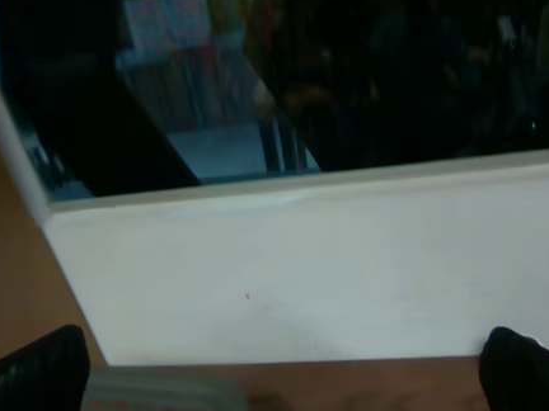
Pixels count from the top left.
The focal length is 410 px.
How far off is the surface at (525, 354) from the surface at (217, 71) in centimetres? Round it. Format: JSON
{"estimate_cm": 59}

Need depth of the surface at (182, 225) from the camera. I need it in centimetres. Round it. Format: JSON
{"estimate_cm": 72}

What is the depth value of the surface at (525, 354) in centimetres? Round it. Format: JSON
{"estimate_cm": 8}

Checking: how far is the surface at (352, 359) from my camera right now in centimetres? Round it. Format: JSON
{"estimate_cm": 81}

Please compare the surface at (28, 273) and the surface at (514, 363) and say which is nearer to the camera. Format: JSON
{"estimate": "surface at (514, 363)"}

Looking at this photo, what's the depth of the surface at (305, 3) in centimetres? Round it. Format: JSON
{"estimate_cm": 55}

